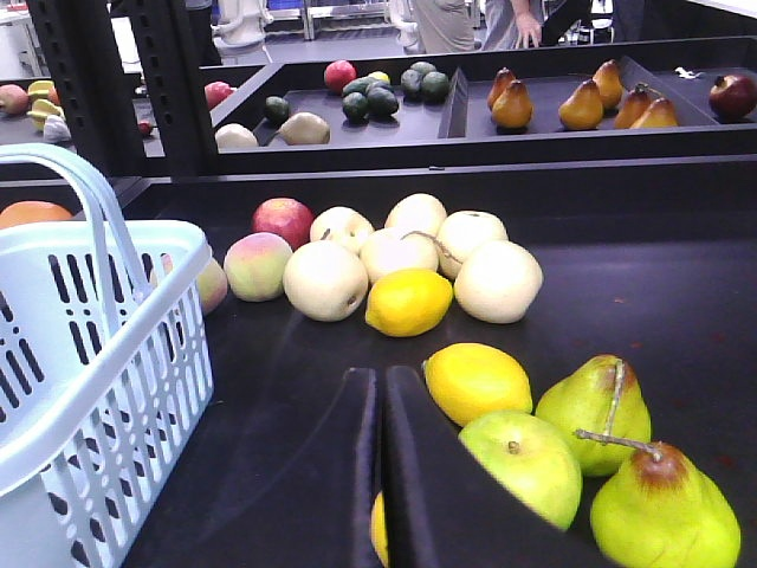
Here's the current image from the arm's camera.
(1) To place the lemon at the basket near column 107, row 381, which direction across the image would it travel, left or right?
Solution: Left.
(2) With the camera as the reference point, is the basket near column 107, row 381 closer or farther than the lemon?
Solution: Closer.
(3) Is the lemon narrow enough to fit in a gripper that opens to 4.5 cm? Yes or no?
Solution: No.
